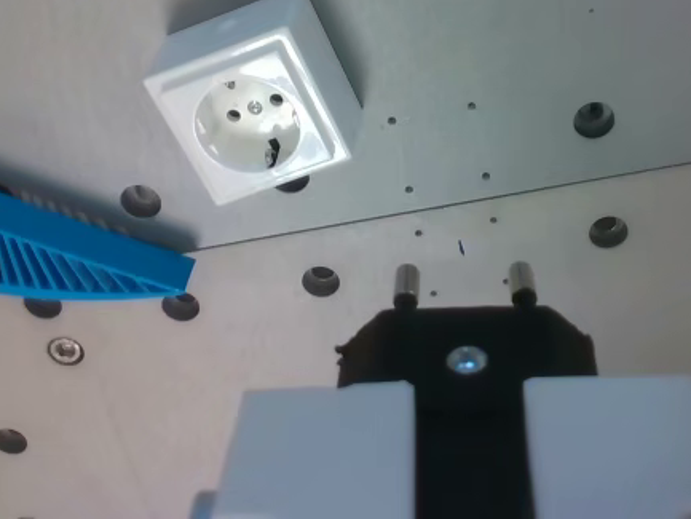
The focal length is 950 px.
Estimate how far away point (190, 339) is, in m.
0.488
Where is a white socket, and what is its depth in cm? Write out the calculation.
Position in the image: (248, 87)
Endpoints: (173, 131), (340, 66)
Apparent size = √((340 - 173)² + (131 - 66)²) = 179 px
True size ≈ 7.3 cm
Distance = focal length × true size / apparent size = 950 × 7.3 / 179 = 38.7 cm
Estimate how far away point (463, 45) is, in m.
0.413
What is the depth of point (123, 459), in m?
0.529
